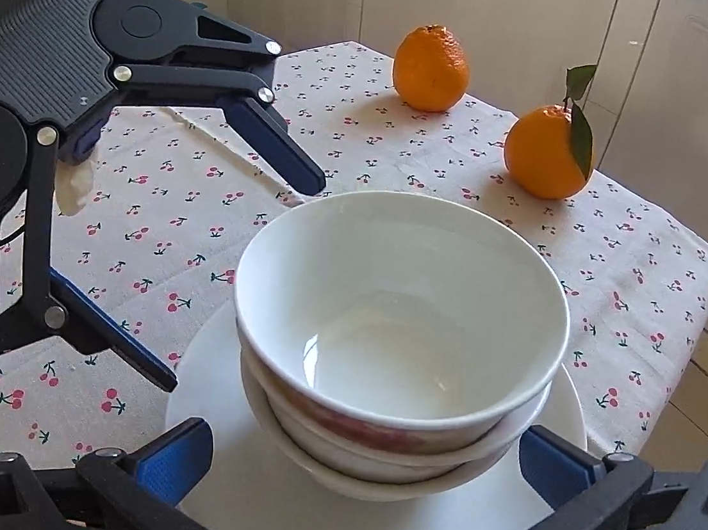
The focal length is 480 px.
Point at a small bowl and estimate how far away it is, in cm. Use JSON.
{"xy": [403, 311], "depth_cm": 17.8}
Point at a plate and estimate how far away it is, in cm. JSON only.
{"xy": [254, 498], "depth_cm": 18.9}
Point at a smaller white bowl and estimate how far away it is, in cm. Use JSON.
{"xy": [328, 479], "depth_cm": 13.3}
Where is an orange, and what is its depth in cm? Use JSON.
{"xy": [432, 68], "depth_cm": 42.3}
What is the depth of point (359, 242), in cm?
17.2
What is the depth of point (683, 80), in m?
0.708
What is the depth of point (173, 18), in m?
0.157
